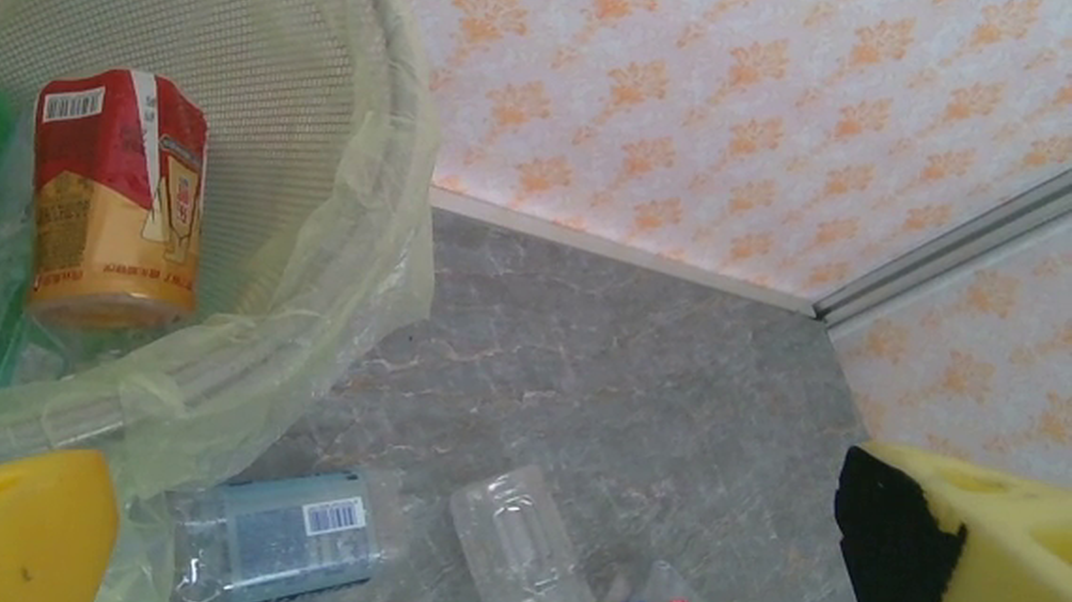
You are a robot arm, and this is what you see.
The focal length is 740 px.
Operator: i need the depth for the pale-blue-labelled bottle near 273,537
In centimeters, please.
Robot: 35.2 centimeters
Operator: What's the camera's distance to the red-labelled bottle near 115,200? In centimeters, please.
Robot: 26.3 centimeters
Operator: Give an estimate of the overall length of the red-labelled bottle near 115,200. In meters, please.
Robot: 0.096 meters
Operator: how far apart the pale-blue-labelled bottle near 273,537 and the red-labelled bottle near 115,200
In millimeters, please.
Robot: 186 millimeters
